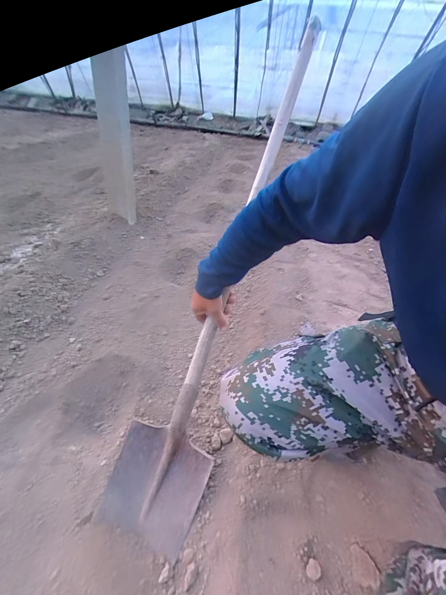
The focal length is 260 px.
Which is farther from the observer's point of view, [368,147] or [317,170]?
[317,170]

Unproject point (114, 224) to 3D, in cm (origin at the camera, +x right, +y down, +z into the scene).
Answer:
(-60.4, -40.5, 146.5)

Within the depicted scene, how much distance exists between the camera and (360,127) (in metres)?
0.270

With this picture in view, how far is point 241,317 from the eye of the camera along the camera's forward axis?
1.015 meters

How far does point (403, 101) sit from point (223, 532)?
27.77 inches

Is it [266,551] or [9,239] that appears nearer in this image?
[266,551]

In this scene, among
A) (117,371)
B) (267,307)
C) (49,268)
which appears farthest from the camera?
(49,268)

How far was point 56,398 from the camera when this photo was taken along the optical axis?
2.476 ft

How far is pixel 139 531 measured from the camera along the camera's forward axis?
54.4 cm

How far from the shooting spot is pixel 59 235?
137.6 centimetres

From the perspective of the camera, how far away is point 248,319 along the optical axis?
0.986 m

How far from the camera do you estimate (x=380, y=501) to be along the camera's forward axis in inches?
22.47

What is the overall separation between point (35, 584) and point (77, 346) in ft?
1.874

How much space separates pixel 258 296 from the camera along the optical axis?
108.1cm

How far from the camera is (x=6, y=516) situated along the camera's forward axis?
548 millimetres

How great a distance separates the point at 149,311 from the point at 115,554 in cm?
70.6

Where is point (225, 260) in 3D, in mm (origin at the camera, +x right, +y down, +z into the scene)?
(6, -73, 511)

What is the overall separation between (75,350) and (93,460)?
1.210 ft

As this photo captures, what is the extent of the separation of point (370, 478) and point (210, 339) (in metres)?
0.498

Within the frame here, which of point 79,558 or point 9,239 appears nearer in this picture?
point 79,558

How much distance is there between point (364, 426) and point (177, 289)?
3.032 ft

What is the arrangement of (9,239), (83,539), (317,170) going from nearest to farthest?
(317,170) < (83,539) < (9,239)

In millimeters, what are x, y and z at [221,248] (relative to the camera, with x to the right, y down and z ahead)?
(-4, -96, 514)
